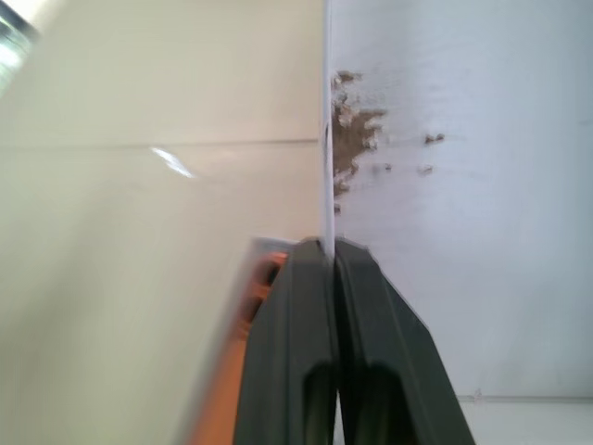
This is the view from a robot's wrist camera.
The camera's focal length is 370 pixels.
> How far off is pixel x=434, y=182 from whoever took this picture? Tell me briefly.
166 millimeters or so.
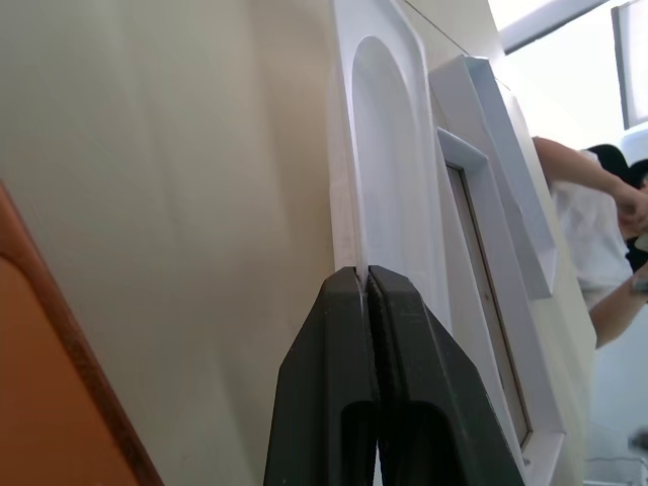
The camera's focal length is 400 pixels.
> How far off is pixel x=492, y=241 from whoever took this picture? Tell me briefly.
297 millimeters or so.
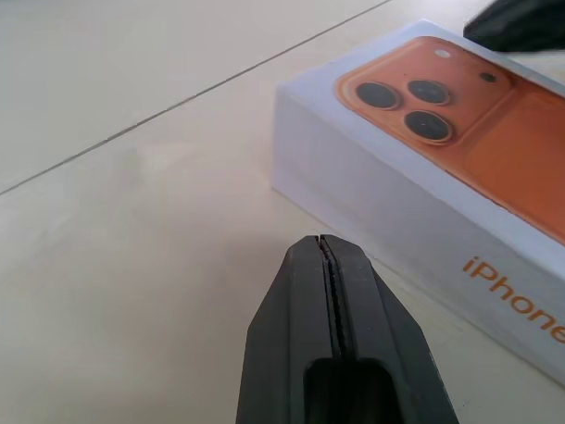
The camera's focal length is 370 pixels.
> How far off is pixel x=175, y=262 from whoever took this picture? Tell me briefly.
124 millimeters or so.
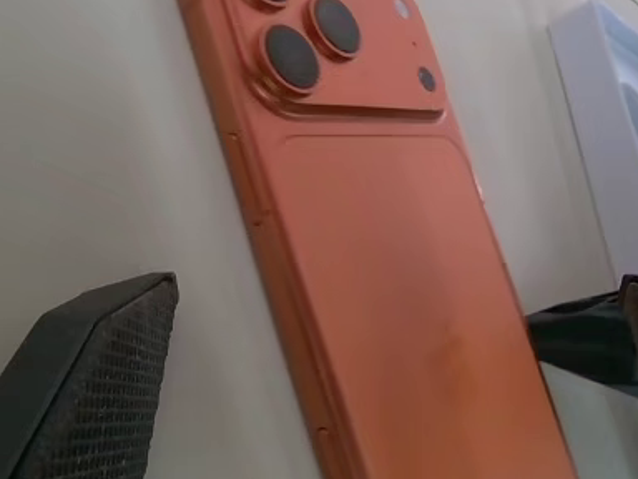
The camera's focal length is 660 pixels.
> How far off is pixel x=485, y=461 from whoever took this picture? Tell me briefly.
140 millimeters or so.
